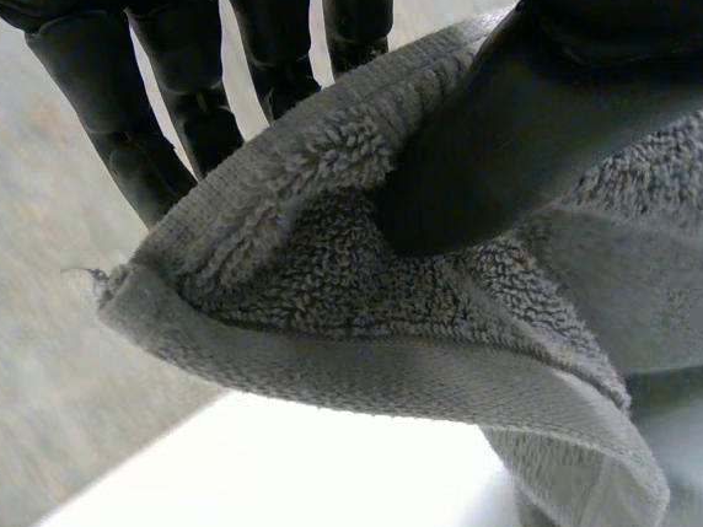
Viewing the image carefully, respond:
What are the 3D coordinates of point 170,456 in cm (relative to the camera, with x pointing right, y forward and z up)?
(-22.1, 57.6, -23.6)

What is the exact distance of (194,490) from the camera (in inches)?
19.35

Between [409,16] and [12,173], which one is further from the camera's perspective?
[409,16]

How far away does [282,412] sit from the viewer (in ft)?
1.828

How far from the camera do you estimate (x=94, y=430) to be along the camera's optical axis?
59.2 cm

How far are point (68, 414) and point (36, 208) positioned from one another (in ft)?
0.833

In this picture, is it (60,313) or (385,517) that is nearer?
(385,517)

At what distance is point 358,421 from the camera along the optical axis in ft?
1.582

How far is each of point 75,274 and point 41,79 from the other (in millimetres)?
225

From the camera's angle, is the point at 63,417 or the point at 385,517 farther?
the point at 63,417

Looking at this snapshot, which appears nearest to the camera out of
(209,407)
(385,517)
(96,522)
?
(385,517)

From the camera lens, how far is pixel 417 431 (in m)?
0.435

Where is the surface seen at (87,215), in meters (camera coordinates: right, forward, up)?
(-0.317, 0.568, 0.058)

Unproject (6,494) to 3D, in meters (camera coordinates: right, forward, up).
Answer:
(-0.413, 0.556, -0.277)

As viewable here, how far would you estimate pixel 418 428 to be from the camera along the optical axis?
440 millimetres

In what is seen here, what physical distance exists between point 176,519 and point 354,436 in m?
0.195

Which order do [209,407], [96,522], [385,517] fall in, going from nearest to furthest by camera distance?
[385,517] → [96,522] → [209,407]

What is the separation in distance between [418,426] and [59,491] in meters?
0.467

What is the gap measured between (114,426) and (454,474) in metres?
0.449

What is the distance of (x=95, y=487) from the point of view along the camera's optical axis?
58.7 cm

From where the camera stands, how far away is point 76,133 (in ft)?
1.821

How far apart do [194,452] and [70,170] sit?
36.4 cm

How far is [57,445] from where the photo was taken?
22.65 inches
